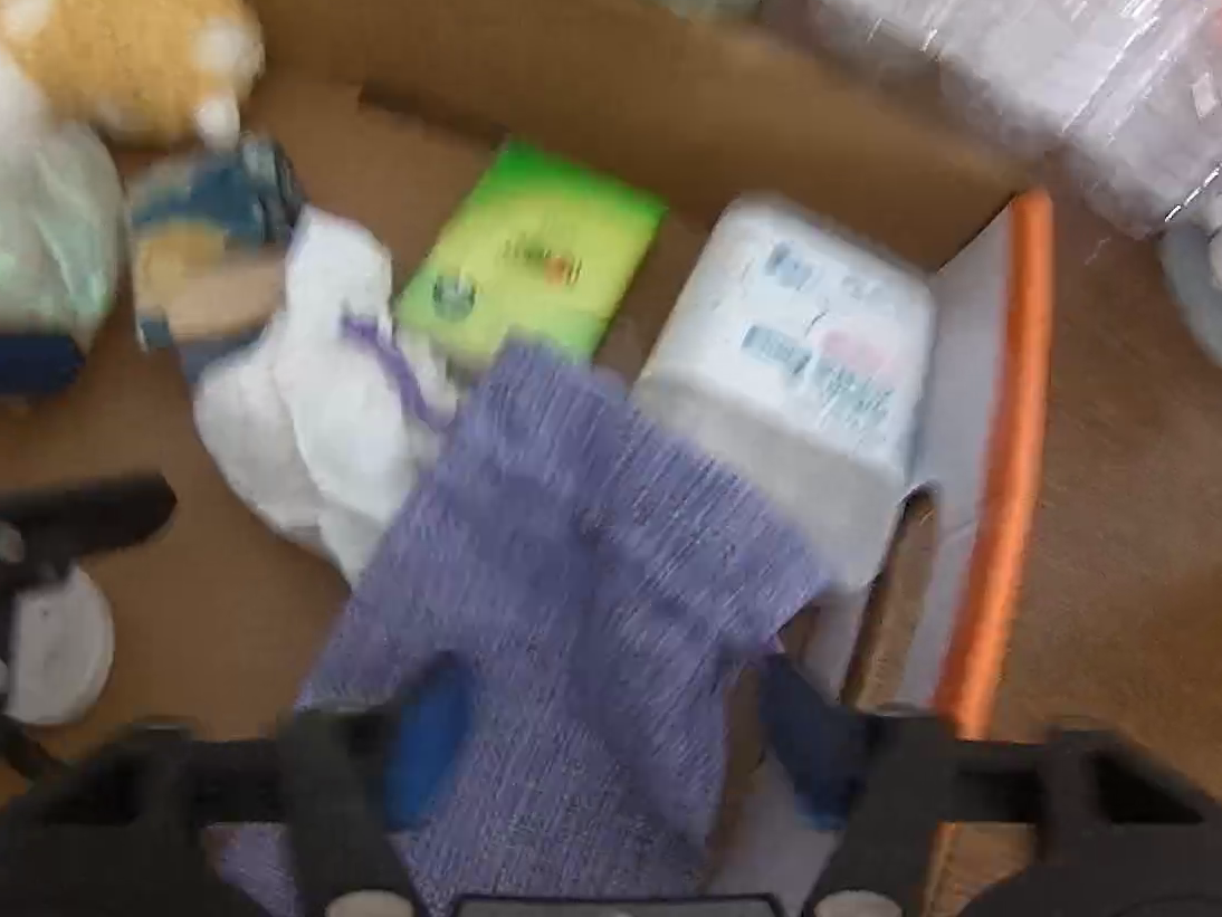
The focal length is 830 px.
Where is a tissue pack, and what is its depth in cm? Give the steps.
Position in the image: (795, 328)
Endpoints: (668, 318), (913, 448)
Size in the image = sqrt((913 - 668)^2 + (448 - 318)^2) = 277 px
True size ≈ 6.2 cm
Distance from the camera = focal length * true size / size in the image = 830 * 6.2 / 277 = 18.6 cm
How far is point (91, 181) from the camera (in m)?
0.174
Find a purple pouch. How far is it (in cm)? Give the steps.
Position in the image: (572, 552)
Endpoints: (370, 566), (727, 753)
Size in the image = sqrt((727 - 370)^2 + (753 - 566)^2) = 403 px
True size ≈ 7.6 cm
Distance from the camera = focal length * true size / size in the image = 830 * 7.6 / 403 = 15.7 cm
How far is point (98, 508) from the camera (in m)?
0.135
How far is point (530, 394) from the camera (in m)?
0.153
